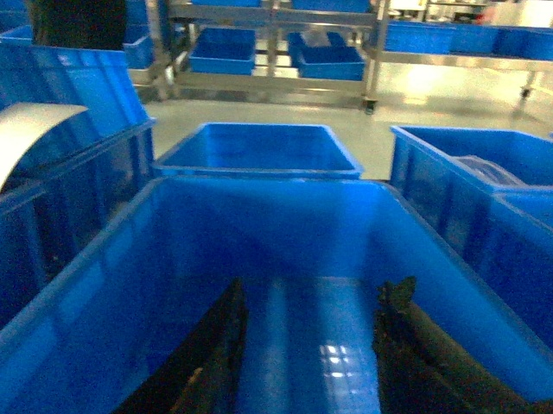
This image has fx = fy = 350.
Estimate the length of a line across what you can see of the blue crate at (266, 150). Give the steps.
Real span ≈ 31.5 cm
Edge pixels: (172, 149), (348, 152)
Apparent span = √((348 - 172)² + (152 - 149)²) = 176 px
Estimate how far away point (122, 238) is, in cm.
33.4
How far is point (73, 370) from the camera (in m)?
0.25
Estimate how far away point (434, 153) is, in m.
0.65
